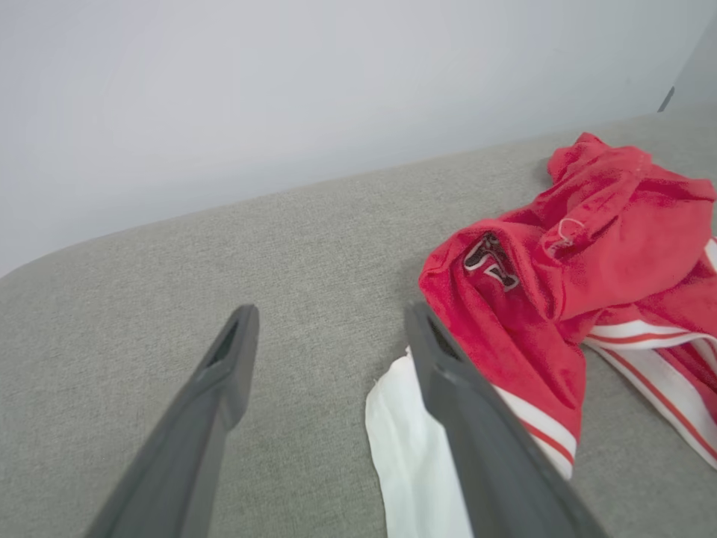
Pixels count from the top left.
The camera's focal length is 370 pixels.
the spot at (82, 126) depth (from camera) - 38 centimetres
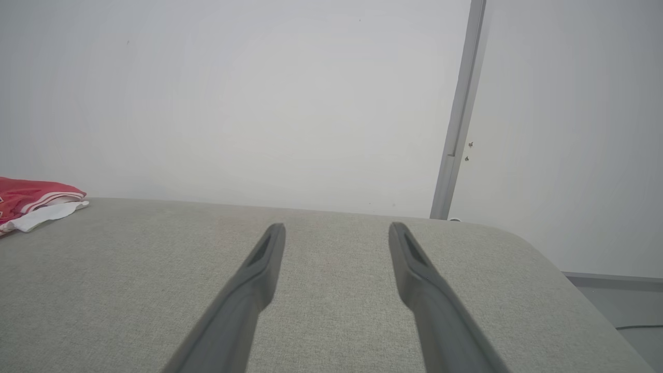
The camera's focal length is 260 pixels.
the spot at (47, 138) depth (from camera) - 70 centimetres
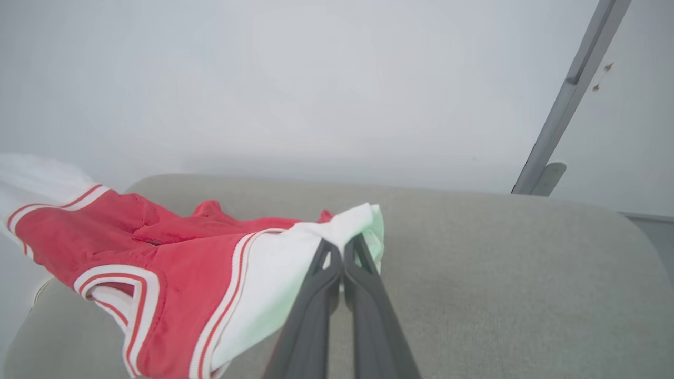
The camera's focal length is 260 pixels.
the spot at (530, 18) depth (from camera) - 36 centimetres
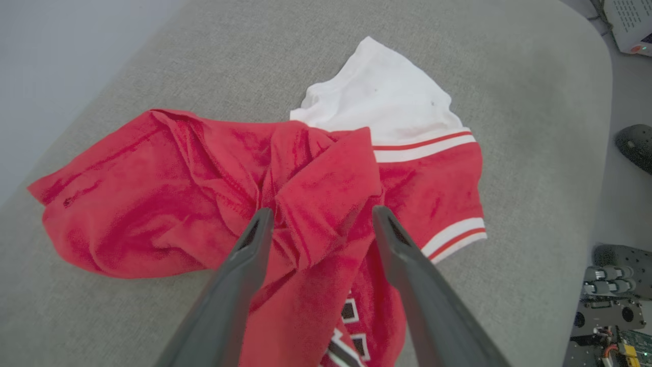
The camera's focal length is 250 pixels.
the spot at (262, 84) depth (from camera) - 23 centimetres
